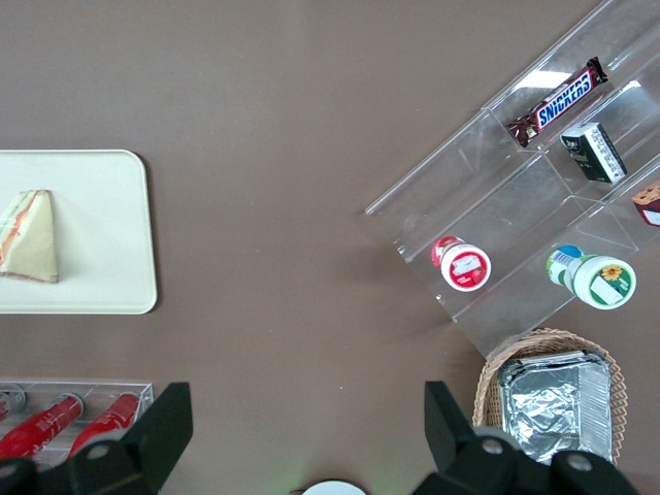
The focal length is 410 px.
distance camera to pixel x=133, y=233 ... 24.9 in.
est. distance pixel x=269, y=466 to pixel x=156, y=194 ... 19.5 in.
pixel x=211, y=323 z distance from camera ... 26.1 in.
